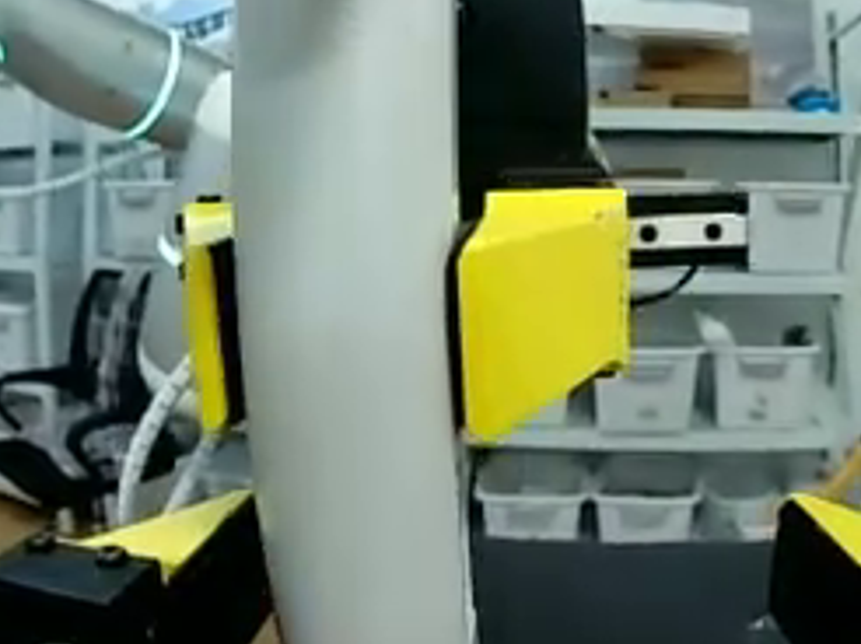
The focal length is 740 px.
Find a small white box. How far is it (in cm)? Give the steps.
Location: (796, 215)
Edges: (796, 183), (796, 271)
Span in pixels = 271 − 183 = 88 px
Real span ≈ 22.8 cm
Distance from the camera = focal length × real span / span in pixels = 740 × 22.8 / 88 = 191.7 cm
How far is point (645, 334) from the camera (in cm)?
212.3
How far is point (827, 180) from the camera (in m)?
2.227
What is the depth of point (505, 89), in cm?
18.3
